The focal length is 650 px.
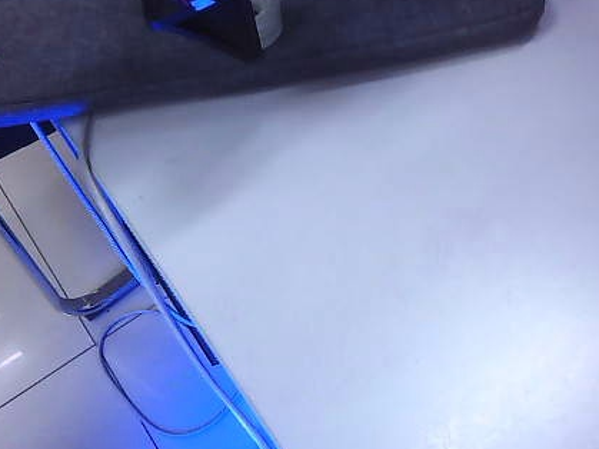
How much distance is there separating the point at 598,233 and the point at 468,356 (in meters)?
0.10

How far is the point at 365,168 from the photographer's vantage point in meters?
0.37

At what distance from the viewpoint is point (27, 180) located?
143.6 cm

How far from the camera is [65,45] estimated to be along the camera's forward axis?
0.40 meters

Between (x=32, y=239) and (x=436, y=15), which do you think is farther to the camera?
(x=32, y=239)

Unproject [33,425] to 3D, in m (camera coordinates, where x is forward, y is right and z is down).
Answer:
(1.140, -0.464, 0.351)

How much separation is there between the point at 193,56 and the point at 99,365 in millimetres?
917

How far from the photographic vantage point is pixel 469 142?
36.8cm

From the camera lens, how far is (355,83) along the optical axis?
40.1cm

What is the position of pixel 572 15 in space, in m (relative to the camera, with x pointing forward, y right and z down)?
(0.412, 0.172, -0.132)

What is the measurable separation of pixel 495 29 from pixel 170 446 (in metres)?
0.93

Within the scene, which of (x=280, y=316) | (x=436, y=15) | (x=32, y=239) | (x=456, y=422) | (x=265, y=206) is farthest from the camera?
(x=32, y=239)

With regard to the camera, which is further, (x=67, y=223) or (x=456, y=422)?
(x=67, y=223)

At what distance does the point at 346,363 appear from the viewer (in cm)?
30.6

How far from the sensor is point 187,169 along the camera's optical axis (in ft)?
1.25

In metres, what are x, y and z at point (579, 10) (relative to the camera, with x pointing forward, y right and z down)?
(0.413, 0.177, -0.135)

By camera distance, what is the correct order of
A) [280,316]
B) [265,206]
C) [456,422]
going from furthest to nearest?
1. [265,206]
2. [280,316]
3. [456,422]

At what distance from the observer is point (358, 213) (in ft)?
1.15

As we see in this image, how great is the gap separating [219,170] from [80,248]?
1029 millimetres

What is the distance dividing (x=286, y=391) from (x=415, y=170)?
0.465 feet

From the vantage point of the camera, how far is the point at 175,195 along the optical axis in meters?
0.37

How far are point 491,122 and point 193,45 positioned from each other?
0.603ft

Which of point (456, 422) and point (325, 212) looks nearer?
point (456, 422)
